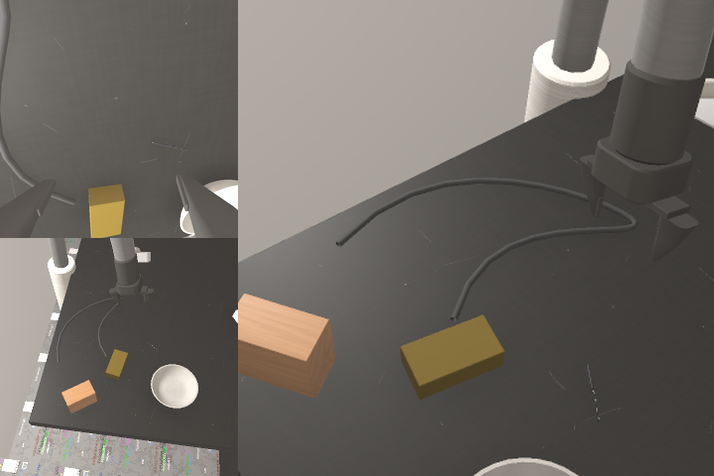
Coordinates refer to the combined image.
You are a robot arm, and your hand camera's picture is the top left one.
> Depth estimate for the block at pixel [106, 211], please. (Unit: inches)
9 inches
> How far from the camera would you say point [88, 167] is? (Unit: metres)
0.21 metres
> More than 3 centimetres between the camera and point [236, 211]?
yes
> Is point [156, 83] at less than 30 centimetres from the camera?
yes
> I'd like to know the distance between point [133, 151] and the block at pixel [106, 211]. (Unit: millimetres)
76 millimetres
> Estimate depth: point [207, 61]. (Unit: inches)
7 inches
